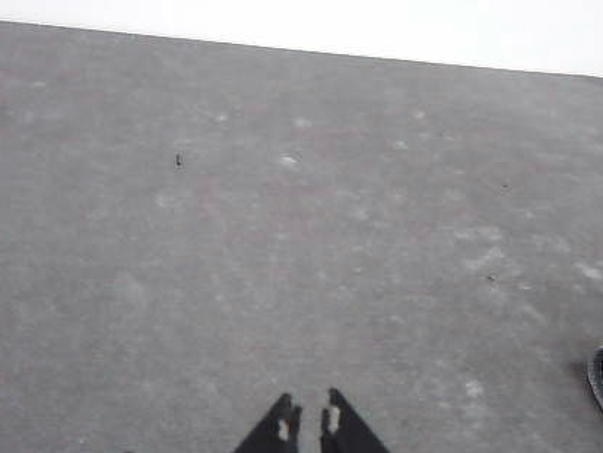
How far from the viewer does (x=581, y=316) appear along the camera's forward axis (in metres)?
0.36

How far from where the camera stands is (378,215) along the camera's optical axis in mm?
430

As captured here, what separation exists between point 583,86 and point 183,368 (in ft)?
2.02

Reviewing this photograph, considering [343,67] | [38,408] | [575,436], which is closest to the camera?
[38,408]

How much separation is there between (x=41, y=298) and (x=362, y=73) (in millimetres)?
450

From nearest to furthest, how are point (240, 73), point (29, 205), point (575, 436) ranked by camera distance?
point (575, 436)
point (29, 205)
point (240, 73)

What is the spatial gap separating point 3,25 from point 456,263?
20.27 inches

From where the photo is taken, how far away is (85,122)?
494mm

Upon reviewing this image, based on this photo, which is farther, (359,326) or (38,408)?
(359,326)

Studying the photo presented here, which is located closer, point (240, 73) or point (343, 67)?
point (240, 73)

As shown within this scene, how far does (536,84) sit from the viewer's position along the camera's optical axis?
2.382ft

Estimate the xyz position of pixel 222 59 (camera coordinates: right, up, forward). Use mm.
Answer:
(-77, 164, 661)

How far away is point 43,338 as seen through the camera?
295mm

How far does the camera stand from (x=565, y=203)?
0.48 meters

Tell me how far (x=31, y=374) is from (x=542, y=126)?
0.50 meters

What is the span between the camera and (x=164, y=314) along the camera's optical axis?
0.32 meters

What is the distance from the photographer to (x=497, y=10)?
717 millimetres

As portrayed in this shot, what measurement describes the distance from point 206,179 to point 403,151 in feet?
0.55

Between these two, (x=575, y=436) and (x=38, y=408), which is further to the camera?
(x=575, y=436)

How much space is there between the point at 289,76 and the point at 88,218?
0.32 metres

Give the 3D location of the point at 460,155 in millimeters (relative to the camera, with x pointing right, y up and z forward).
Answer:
(127, 57, 532)

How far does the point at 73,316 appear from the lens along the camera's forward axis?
0.31 metres

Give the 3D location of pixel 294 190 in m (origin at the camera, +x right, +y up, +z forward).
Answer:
(-0.005, 0.024, 0.446)
